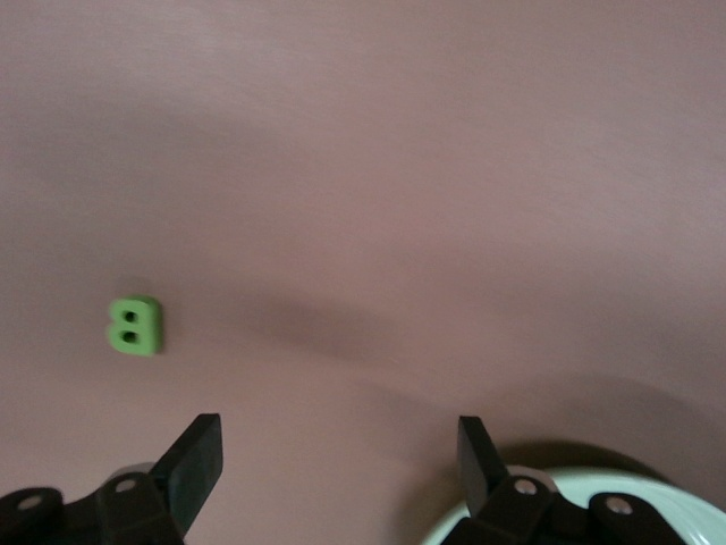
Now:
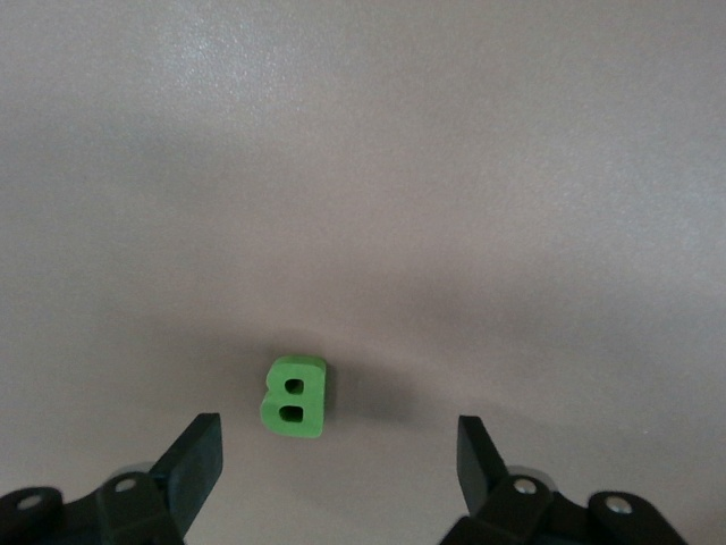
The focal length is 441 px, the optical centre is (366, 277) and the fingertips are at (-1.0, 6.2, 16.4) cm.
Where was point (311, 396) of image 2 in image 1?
[144, 325]
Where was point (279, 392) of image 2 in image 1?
[119, 320]
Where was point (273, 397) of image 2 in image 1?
[115, 324]
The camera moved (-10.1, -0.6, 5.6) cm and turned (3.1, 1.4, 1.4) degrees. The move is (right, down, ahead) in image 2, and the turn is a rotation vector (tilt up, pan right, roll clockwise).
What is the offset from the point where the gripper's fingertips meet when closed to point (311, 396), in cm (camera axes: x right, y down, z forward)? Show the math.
In image 1: (144, 325)
Lens distortion: small
Corrected for the turn = (144, 325) rotated by (-3.1, -1.4, -1.4) degrees = (130, 356)
Shift in x = 130 - 311 = -181 px
Pixels from centre = 130 - 366 = -236 px
Depth = (focal length * move right - pixels from centre * move ahead) / shift = (441 * (-10.1) - (-236) * 5.6) / (-181) = (-4454.1 - (-1321.6)) / (-181) = -3132.5 / (-181) = 17.3 cm
Right of the camera = (x - centre x) * depth / focal length = (311 - 366) * 17.3 / 441 = -2.2 cm
Down from the camera = (y - centre y) * depth / focal length = (396 - 277) * 17.3 / 441 = 4.7 cm
Offset = (right, down, depth) - fingertips = (-2.2, 4.7, 17.3) - (-1.0, 6.2, 16.4) = (-1.2, -1.5, 0.9) cm
Between the fingers? maybe
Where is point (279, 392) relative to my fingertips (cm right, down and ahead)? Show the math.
In image 1: (119, 320)
Lens distortion: small
Corrected for the turn = (119, 320) rotated by (-3.1, -1.4, -1.4) degrees = (104, 351)
Shift in x = 104 - 279 = -175 px
Pixels from centre = 104 - 366 = -262 px
Depth = (focal length * move right - pixels from centre * move ahead) / shift = (441 * (-10.1) - (-262) * 5.6) / (-175) = (-4454.1 - (-1467.2)) / (-175) = -2986.9 / (-175) = 17.1 cm
Right of the camera = (x - centre x) * depth / focal length = (279 - 366) * 17.1 / 441 = -3.4 cm
Down from the camera = (y - centre y) * depth / focal length = (392 - 277) * 17.1 / 441 = 4.5 cm
Offset = (right, down, depth) - fingertips = (-3.4, 4.5, 17.1) - (-1.0, 6.2, 16.4) = (-2.4, -1.7, 0.7) cm
Between the fingers? maybe
